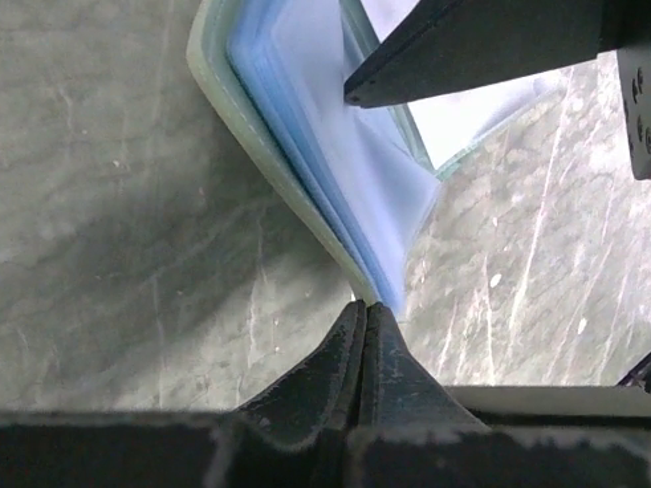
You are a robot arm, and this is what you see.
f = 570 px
From where this photo was taken, how far away is the spot at (605,206), in cm? Tell me briefly.
The spot at (605,206) sits about 31.4 cm away.
From where this photo was taken, how far away is the spot at (113,342), in cm? Tell me briefly.
The spot at (113,342) sits about 15.5 cm away.
From where this photo was taken, how far away is the spot at (389,181), in cm? Tell me briefly.
The spot at (389,181) sits about 18.1 cm away.
From where this photo was taken, how far away is the spot at (565,398), in cm? Tell me briefly.
The spot at (565,398) sits about 11.5 cm away.
